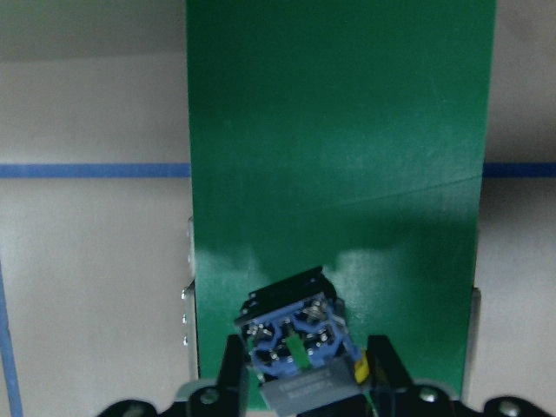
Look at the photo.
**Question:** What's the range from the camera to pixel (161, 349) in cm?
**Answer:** Depth: 29.9 cm.

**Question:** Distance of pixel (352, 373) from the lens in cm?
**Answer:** 14.6 cm or so.

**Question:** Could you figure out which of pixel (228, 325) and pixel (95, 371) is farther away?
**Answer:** Probably pixel (95, 371).

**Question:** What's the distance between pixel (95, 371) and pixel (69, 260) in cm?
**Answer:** Around 8.9 cm.

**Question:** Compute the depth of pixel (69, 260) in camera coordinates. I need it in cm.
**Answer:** About 28.8 cm.

